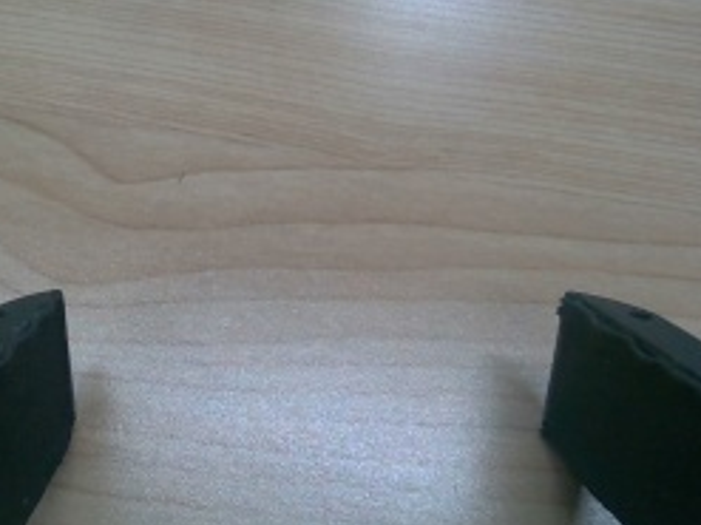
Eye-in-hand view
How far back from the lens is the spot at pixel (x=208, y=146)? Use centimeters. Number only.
13.1
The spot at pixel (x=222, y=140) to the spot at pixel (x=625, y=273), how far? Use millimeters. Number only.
86
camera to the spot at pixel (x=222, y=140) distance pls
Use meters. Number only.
0.132
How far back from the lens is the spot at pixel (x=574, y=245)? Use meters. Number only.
0.131
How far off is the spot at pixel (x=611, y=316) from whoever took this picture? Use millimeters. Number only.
84
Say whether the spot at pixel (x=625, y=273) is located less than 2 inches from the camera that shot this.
No
